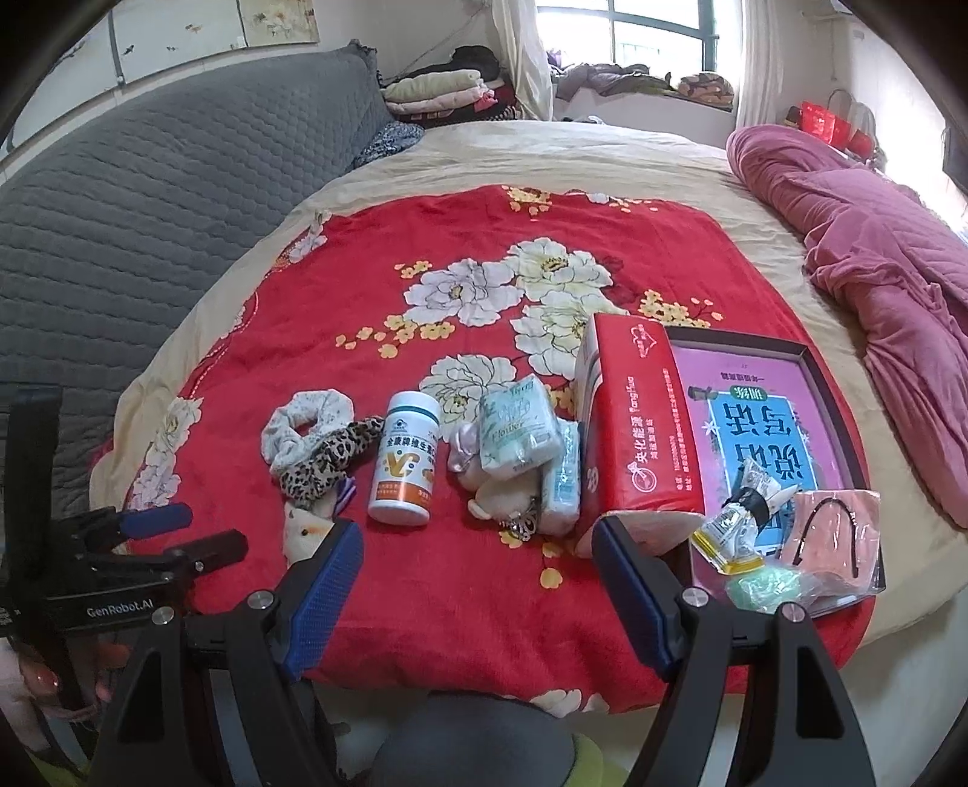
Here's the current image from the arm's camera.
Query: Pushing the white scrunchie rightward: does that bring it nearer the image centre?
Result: yes
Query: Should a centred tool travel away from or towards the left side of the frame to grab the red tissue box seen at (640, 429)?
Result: away from
